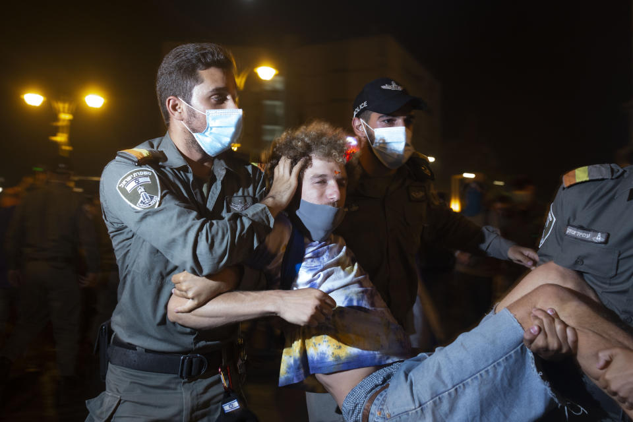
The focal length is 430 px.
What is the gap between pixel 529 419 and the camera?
1.39m

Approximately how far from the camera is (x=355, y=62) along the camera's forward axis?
1423cm

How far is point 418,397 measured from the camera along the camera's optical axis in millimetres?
1412

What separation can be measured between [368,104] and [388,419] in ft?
5.32

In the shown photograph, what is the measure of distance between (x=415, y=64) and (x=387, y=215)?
1572cm

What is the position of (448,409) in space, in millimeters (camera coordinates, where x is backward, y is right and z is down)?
(-1393, 427, 640)

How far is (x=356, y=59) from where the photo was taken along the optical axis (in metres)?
14.2

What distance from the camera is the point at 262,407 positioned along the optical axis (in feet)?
12.3

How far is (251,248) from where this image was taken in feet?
4.91

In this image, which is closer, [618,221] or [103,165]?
[618,221]

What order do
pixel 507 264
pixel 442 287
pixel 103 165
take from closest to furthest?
1. pixel 507 264
2. pixel 442 287
3. pixel 103 165

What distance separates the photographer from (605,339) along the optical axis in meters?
1.34

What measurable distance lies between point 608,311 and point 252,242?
4.19ft

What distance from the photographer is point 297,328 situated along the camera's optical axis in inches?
63.2

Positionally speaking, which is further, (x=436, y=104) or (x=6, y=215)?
(x=436, y=104)

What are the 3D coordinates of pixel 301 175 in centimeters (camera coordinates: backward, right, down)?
(-180, -6, -15)

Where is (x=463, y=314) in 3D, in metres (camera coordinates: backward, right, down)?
(-5.32, 1.82, 1.28)

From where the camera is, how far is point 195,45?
1733 mm

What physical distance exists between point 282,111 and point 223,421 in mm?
11554

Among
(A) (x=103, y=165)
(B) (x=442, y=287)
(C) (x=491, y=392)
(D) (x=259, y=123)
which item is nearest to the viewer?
(C) (x=491, y=392)

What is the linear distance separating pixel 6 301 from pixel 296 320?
453 centimetres

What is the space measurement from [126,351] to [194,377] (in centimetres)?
27
